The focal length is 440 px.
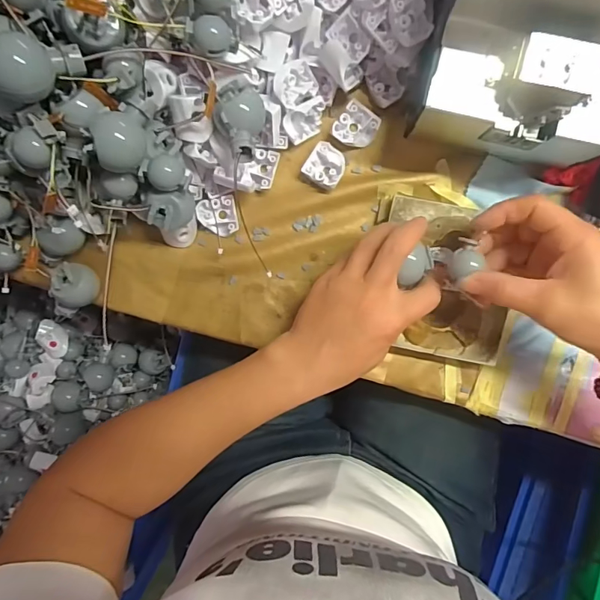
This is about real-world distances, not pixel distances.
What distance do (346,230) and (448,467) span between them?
0.845 ft

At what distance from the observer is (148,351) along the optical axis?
572 mm

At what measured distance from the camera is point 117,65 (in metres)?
0.280

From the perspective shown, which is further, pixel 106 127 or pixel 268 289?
pixel 268 289

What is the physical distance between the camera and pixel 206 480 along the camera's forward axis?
19.26 inches

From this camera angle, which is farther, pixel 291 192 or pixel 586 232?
pixel 291 192

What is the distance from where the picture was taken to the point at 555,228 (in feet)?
0.864

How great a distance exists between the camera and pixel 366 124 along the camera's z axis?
0.354 m

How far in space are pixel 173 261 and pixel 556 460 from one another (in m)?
0.730

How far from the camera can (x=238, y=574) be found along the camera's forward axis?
248 mm

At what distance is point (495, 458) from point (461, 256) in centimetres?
27.5

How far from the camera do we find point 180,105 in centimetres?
31.0

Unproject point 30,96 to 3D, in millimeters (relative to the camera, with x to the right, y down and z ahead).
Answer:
(-165, -125, 272)

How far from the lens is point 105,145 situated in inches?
11.09

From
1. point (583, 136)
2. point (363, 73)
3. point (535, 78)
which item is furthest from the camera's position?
point (363, 73)

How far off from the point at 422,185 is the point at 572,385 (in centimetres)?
20.6

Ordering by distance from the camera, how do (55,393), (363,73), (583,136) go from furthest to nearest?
(55,393)
(363,73)
(583,136)

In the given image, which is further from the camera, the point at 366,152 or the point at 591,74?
the point at 366,152

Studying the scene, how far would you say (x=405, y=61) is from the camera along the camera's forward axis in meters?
0.321

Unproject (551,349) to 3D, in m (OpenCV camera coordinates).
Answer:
(0.206, 0.041, 0.364)

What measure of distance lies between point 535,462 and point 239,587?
2.318 feet

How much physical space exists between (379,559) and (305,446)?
20.2 centimetres

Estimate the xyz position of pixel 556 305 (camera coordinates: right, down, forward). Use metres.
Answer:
(0.151, 0.003, 0.263)
